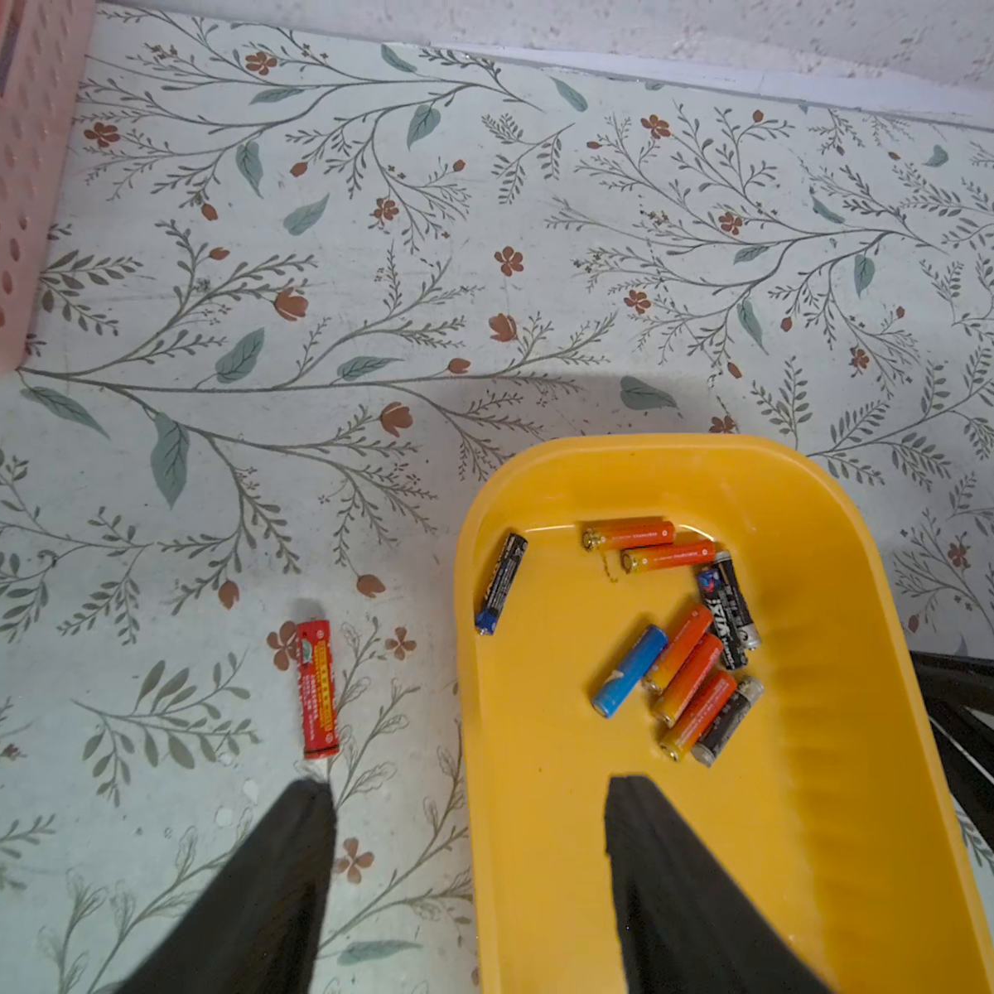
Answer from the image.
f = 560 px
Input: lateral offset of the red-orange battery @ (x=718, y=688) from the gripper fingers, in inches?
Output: Right: 4.0 in.
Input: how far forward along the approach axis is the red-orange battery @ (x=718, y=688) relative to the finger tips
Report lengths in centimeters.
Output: About 11.7 cm.
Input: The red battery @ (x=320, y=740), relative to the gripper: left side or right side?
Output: Left.
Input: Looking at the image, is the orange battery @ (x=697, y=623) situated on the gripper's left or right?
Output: Right.
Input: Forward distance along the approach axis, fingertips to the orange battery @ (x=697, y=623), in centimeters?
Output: About 13.6 cm.
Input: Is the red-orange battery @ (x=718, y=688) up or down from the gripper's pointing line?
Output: Down.
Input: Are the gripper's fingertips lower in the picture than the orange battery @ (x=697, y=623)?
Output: Yes.
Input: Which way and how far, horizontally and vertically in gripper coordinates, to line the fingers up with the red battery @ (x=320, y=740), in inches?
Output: Left: 2.4 in / down: 3.3 in.
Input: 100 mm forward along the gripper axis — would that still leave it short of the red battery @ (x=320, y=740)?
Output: No.
